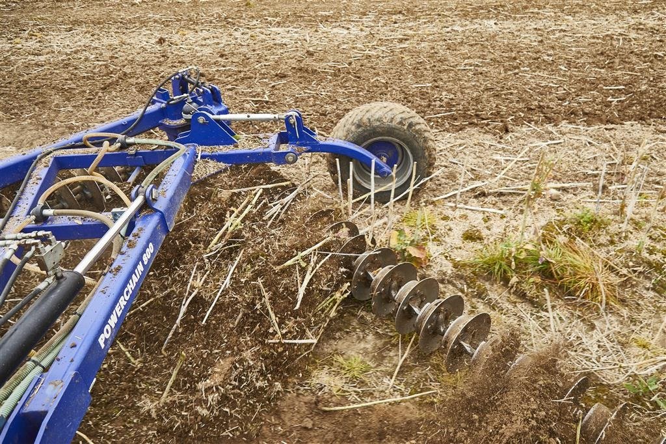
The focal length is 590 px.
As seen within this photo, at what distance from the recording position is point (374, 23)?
8992 mm

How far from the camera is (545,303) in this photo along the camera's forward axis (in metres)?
3.94

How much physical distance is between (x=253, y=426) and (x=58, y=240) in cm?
161

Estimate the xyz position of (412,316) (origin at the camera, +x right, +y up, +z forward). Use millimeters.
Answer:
(496, -589, 3645)

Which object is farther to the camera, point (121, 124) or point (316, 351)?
point (121, 124)

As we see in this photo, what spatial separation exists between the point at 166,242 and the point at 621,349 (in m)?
3.12

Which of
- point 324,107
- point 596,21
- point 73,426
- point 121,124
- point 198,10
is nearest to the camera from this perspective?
point 73,426

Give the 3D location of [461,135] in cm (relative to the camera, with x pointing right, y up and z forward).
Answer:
(131, 88, 596)

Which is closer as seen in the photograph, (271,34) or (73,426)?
(73,426)

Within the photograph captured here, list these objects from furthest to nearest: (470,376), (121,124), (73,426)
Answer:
1. (121,124)
2. (470,376)
3. (73,426)

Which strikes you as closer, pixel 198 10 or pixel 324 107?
pixel 324 107

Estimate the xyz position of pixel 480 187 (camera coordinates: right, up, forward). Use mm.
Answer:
(1304, 301, 5160)

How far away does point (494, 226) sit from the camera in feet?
15.3

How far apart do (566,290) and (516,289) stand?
13.1 inches

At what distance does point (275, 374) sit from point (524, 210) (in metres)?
2.56

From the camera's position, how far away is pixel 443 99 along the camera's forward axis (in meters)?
6.64

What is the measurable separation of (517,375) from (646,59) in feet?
18.9

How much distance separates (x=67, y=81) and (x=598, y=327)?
7.22 metres

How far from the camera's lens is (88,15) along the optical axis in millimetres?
10383

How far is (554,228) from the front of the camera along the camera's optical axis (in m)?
4.48

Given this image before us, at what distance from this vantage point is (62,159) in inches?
161

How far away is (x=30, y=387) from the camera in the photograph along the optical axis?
7.50 ft

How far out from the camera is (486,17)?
29.4 feet
